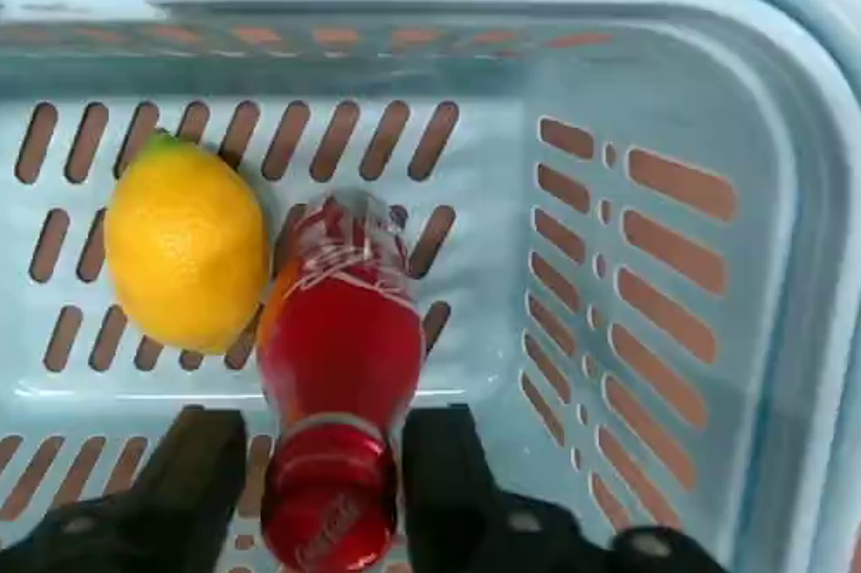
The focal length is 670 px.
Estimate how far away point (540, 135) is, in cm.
27.5
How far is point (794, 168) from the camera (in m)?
0.135
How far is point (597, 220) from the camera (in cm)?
22.7
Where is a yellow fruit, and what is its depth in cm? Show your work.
Position in the image: (185, 242)
Endpoints: (153, 337), (220, 157)
Apparent size = √((220 - 153)² + (337 - 157)²) = 192 px
Real size ≈ 7.6 cm
Depth = focal length · real size / apparent size = 670 · 7.6 / 192 = 26.5 cm
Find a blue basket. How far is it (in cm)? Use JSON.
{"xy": [779, 147], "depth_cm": 13.7}
